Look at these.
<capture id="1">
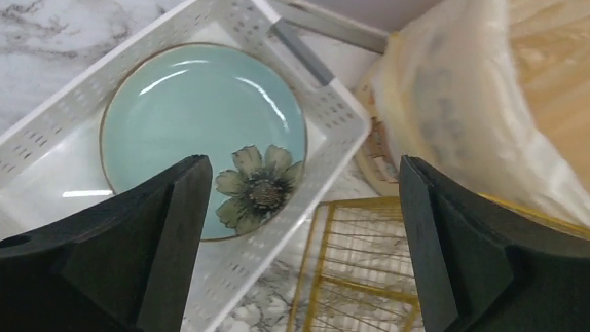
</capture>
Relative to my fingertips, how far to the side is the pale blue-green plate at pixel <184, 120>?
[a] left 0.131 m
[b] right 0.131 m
[a]

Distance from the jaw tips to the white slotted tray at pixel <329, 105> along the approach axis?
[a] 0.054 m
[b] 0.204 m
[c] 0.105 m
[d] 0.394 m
[b]

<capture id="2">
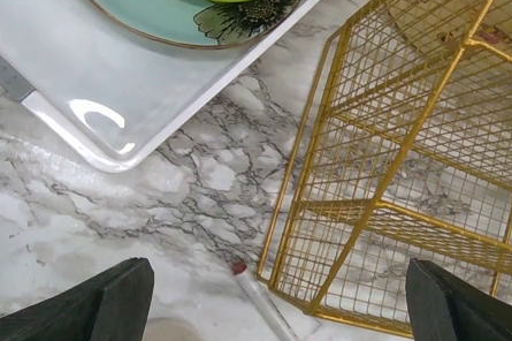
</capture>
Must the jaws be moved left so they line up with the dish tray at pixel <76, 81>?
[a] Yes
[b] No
[a]

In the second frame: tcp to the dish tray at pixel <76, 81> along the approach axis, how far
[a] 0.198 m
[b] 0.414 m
[a]

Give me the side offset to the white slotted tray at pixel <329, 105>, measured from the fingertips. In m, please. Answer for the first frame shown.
right 0.015 m

